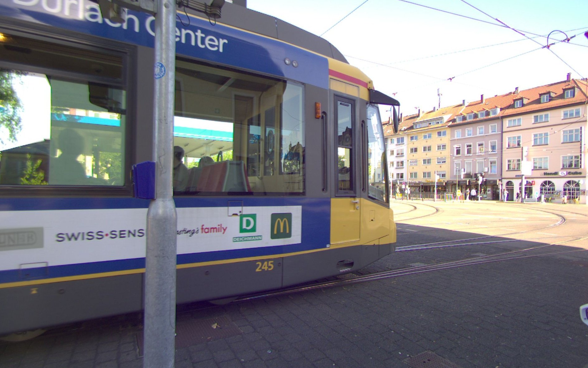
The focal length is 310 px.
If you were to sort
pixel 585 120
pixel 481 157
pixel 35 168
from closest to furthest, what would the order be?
pixel 35 168 → pixel 585 120 → pixel 481 157

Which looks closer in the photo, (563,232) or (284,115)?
(284,115)

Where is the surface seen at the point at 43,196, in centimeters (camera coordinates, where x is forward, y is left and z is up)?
(236, 190, -9)

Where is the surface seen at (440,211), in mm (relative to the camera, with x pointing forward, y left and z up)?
(17377, -8298, -1478)

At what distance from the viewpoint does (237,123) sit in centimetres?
490

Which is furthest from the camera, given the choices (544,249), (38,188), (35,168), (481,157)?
(481,157)

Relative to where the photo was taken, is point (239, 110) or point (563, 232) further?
point (563, 232)

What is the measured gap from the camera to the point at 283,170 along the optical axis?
3.48m

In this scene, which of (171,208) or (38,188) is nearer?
(38,188)

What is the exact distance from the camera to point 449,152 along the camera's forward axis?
207 ft

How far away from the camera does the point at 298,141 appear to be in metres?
3.61

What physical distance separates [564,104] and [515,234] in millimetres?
52920

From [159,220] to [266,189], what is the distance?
1.20 metres

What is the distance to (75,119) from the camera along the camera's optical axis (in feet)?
8.11

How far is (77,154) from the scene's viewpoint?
2.47 metres

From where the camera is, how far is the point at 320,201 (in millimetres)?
3810

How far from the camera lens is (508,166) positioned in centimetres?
5346

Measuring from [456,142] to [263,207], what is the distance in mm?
67577

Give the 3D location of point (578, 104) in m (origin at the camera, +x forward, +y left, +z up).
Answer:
(45.31, -42.11, 11.33)

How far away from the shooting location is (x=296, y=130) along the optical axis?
363 centimetres

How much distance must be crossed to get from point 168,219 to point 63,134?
3.36 feet

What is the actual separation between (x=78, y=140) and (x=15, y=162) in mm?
734

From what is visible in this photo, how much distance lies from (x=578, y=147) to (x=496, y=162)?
11.6 metres
